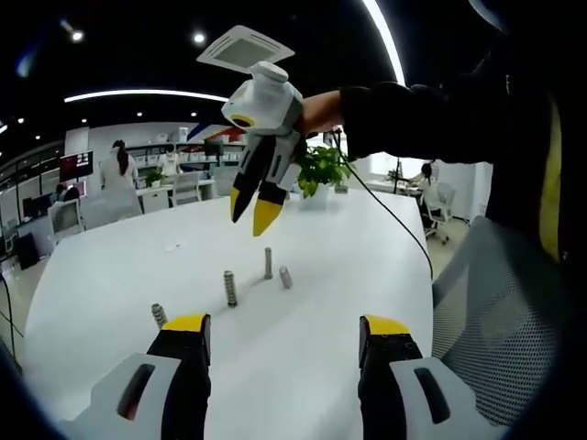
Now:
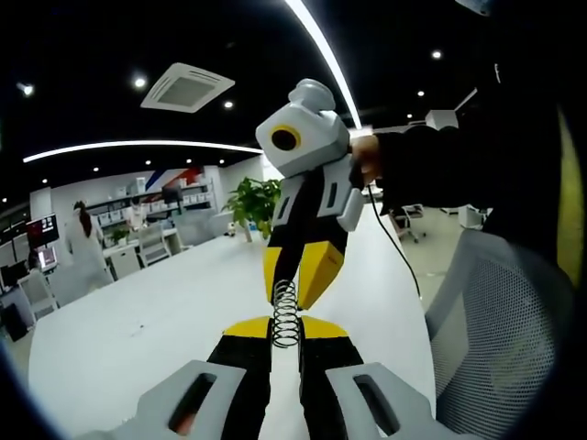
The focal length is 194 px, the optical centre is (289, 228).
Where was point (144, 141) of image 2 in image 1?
[194, 93]
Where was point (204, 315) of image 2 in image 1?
[240, 244]
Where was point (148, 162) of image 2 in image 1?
[193, 114]
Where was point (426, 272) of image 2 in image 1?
hidden
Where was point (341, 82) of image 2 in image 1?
[399, 74]
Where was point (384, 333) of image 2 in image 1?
[397, 285]
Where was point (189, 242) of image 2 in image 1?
[223, 193]
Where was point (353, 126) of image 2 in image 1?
hidden
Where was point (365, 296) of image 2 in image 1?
[385, 257]
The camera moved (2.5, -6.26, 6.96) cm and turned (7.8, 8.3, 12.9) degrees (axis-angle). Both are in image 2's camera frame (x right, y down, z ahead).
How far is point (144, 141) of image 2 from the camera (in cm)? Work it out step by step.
In image 1: (194, 93)
Lens distortion: too large to triangulate
Depth by eye ≈ 269.0 cm
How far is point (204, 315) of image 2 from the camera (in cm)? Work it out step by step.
In image 1: (240, 244)
Lens distortion: too large to triangulate
Depth by eye ≈ 39.4 cm
